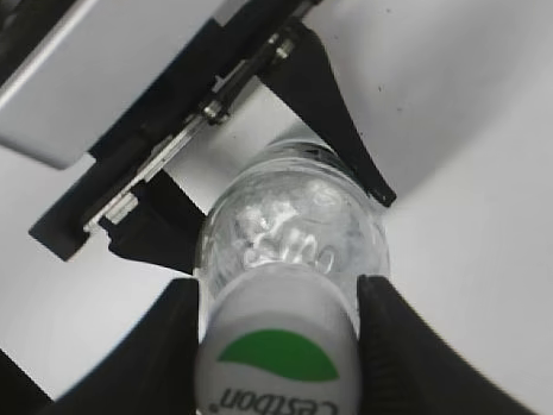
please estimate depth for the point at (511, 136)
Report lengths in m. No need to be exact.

0.26

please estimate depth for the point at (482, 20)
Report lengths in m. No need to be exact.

0.25

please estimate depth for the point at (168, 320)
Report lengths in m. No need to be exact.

0.10

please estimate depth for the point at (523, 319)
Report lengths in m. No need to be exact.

0.28

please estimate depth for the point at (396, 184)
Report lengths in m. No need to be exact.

0.27

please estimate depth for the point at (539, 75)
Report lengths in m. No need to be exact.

0.25

